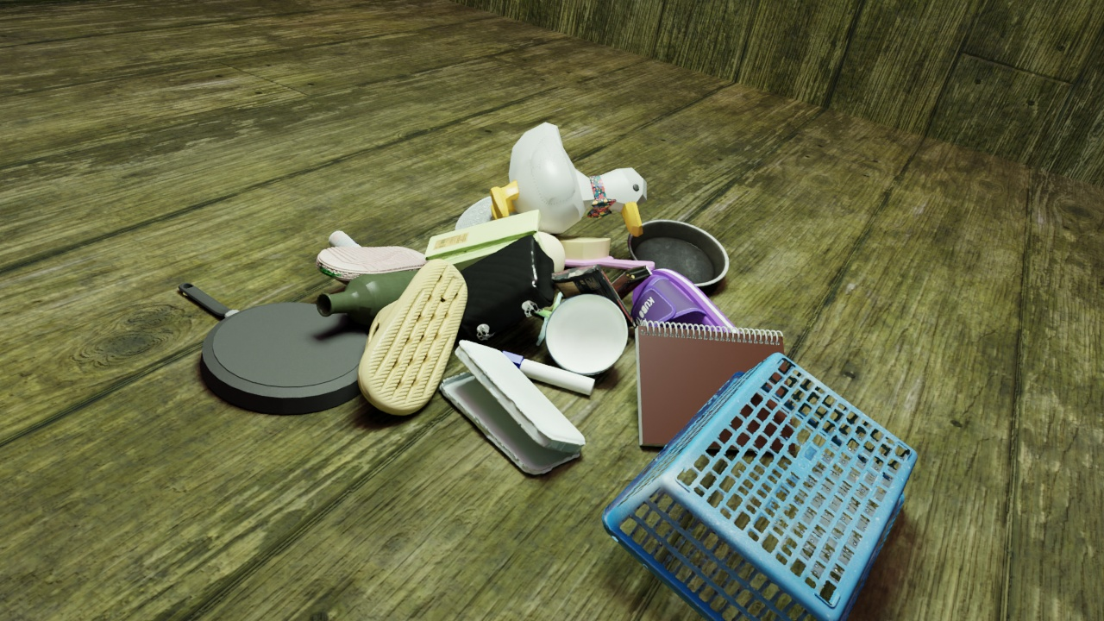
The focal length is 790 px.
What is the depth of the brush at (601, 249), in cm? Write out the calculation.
Edge pixels: (565, 258), (654, 263)
Real span across the line of sight ≈ 15.0 cm
Span in pixels = √((654 - 565)² + (263 - 258)²) = 89 px
Distance = focal length · real span / span in pixels = 790 · 15.0 / 89 = 133.1 cm
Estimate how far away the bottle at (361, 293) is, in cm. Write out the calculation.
Edge pixels: (322, 316), (419, 269)
Real span across the line of sight ≈ 15.1 cm
Span in pixels = √((419 - 322)² + (316 - 269)²) = 108 px
Distance = focal length · real span / span in pixels = 790 · 15.1 / 108 = 110.5 cm
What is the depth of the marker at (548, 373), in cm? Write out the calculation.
Edge pixels: (501, 352), (594, 381)
Real span across the line of sight ≈ 13.5 cm
Span in pixels = √((594 - 501)² + (381 - 352)²) = 97 px
Distance = focal length · real span / span in pixels = 790 · 13.5 / 97 = 109.9 cm
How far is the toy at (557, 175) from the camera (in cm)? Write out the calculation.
Edge pixels: (490, 190), (646, 190)
Real span across the line of sight ≈ 26.7 cm
Span in pixels = 646 - 490 = 156 px
Distance = focal length · real span / span in pixels = 790 · 26.7 / 156 = 135.2 cm
